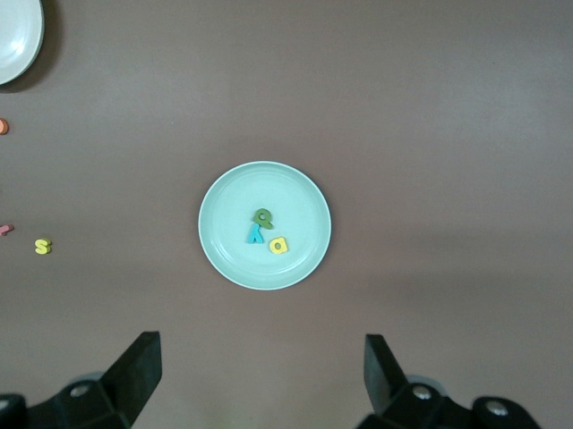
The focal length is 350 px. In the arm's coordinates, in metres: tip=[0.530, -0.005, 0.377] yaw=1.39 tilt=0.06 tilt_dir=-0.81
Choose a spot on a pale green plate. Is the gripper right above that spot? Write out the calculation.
Pale green plate: at (275, 187)
Where the gripper would land: (288, 213)
Offset right in the image ≈ -0.019 m
Offset up in the image ≈ 0.041 m
Image right, in the arm's axes = (cos(yaw), sin(yaw)) = (cos(1.39), sin(1.39)) = (0.180, 0.984)
Image up, in the arm's axes = (-sin(yaw), cos(yaw)) = (-0.984, 0.180)
Move = offset right × image right + offset up × image up = -0.019 × (0.180, 0.984) + 0.041 × (-0.984, 0.180) = (-0.044, -0.011) m
Goal = tip + move = (0.530, -0.005) + (-0.044, -0.011) = (0.486, -0.016) m
Distance to move = √((-0.044)² + (-0.011)²) = 0.045 m
Lined up (within 0.02 m)? 0.045 ≥ 0.02, so no
